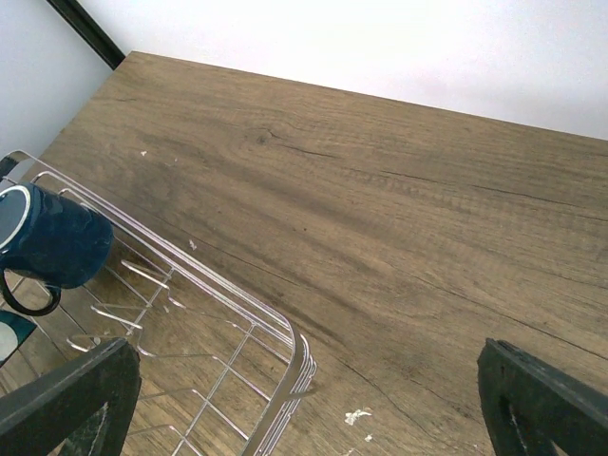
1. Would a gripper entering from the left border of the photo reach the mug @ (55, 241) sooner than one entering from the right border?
Yes.
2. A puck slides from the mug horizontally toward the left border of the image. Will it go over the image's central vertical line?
No.
